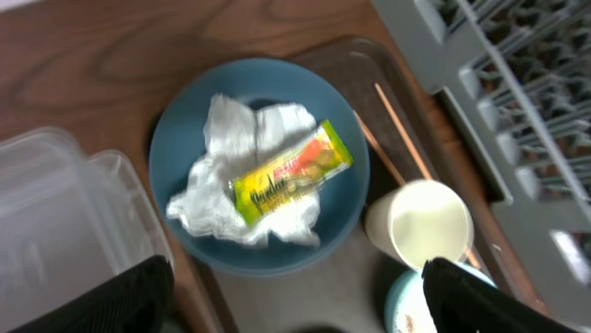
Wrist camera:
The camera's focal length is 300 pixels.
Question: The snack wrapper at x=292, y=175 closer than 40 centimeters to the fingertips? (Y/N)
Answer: Y.

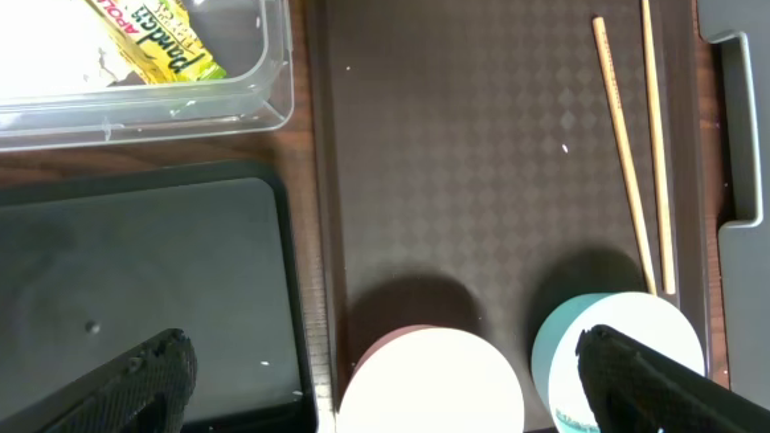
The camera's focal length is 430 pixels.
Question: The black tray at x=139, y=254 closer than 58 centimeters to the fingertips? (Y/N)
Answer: Y.

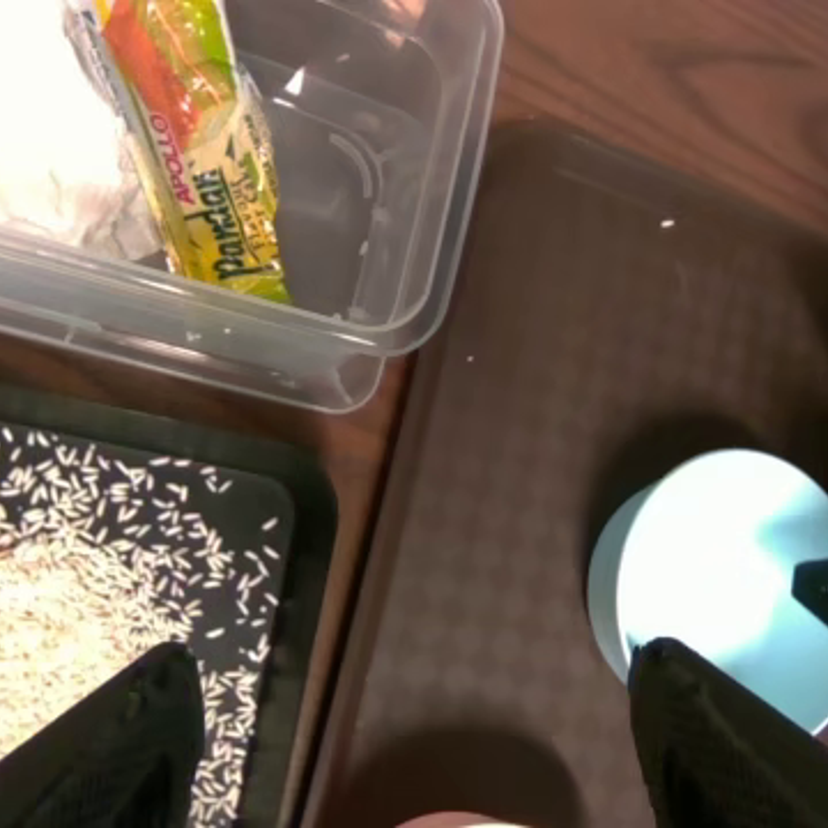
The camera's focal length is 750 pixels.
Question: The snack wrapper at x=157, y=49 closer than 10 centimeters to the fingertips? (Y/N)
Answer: N.

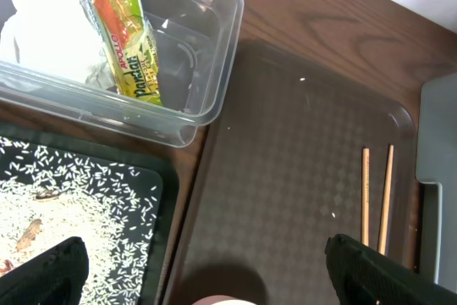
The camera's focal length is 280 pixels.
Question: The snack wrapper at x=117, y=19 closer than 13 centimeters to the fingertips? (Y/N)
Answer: N.

